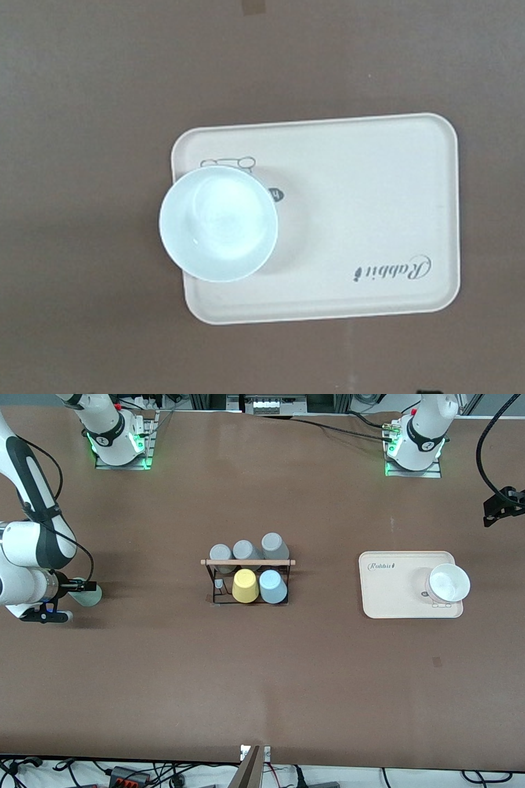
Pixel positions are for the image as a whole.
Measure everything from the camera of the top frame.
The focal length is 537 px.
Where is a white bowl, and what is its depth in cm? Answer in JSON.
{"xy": [217, 226], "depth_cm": 57.5}
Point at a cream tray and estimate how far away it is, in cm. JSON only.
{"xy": [373, 209], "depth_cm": 58.5}
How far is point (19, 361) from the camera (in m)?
0.62
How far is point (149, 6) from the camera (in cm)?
55.5
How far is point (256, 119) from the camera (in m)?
0.57
